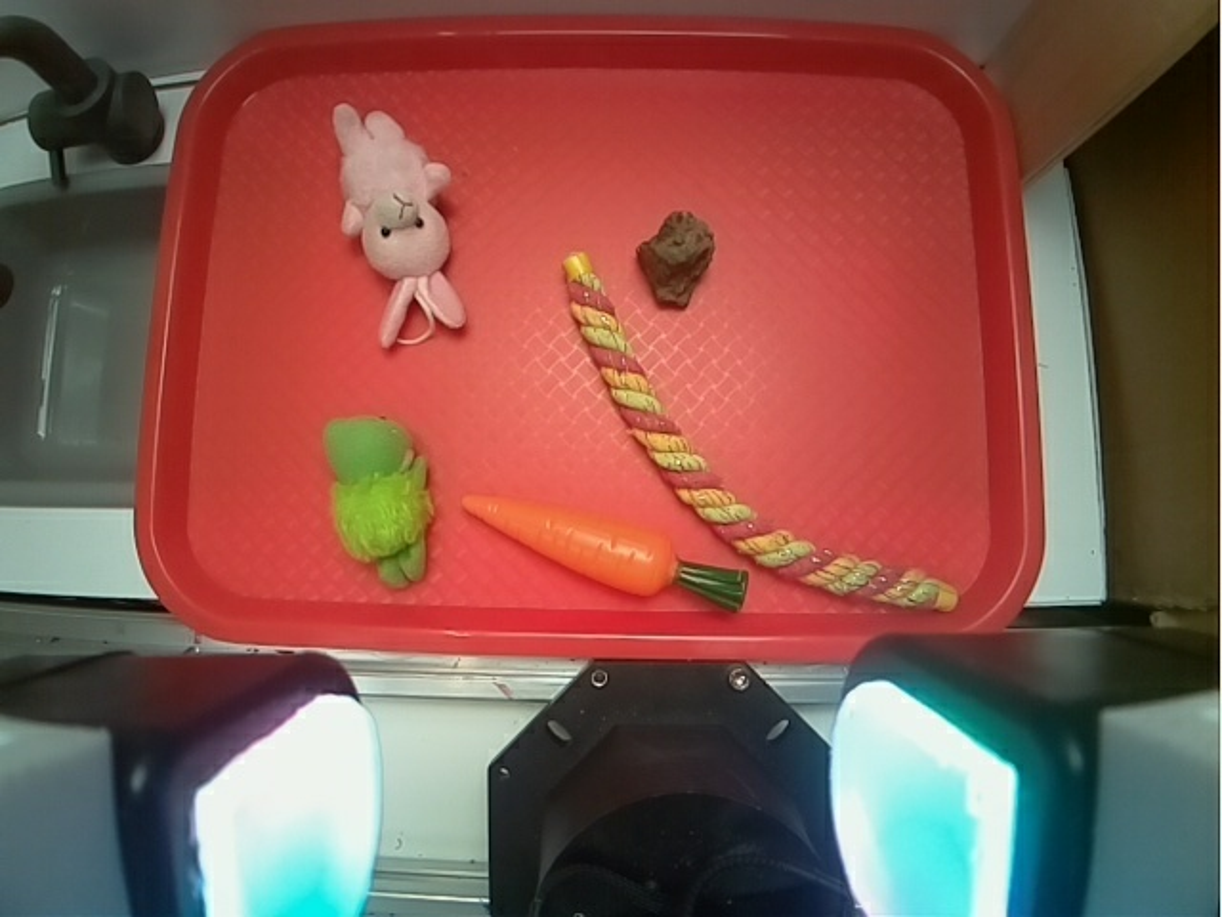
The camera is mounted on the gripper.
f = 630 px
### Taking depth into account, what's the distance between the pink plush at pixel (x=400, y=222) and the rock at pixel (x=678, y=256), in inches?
5

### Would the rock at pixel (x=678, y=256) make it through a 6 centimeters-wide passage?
yes

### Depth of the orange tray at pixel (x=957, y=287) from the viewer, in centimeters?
30

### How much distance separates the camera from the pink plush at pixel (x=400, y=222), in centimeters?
29

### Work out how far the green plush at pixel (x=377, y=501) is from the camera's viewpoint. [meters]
0.28

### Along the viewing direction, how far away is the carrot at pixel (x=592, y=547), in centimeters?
29

